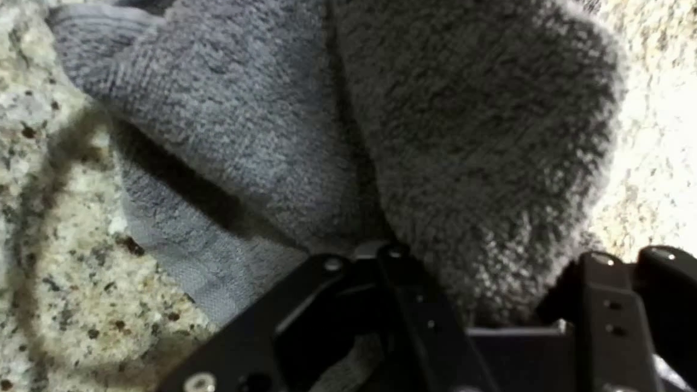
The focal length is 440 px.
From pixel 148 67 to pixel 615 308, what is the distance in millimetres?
141

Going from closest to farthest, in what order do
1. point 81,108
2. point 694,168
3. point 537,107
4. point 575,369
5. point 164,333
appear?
point 575,369 < point 537,107 < point 81,108 < point 164,333 < point 694,168

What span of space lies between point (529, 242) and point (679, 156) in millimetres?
369

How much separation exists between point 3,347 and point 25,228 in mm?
58

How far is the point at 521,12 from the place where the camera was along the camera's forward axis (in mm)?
112

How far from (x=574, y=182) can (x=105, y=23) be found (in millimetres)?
146

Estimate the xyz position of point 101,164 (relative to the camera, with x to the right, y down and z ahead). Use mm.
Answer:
(-116, -15, 212)

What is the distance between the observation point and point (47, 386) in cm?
22.2

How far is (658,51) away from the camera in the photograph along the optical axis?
1.135ft

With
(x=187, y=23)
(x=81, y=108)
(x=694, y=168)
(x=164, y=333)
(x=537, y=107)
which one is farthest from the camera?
(x=694, y=168)

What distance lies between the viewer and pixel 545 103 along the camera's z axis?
11.3cm

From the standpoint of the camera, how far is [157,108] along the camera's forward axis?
0.139m

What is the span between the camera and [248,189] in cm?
15.0

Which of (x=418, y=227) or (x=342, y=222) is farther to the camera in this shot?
(x=342, y=222)

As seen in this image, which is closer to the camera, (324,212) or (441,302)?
(441,302)

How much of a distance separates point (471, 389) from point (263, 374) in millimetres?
39

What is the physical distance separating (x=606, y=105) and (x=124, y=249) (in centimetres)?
21.5

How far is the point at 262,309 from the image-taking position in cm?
10.3

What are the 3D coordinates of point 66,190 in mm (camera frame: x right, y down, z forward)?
(-130, -3, 209)

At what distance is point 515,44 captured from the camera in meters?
0.114

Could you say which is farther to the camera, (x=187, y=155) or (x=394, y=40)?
(x=187, y=155)

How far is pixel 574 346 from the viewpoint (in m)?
0.085

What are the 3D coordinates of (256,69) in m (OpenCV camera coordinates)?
(-0.029, -0.040, 0.141)
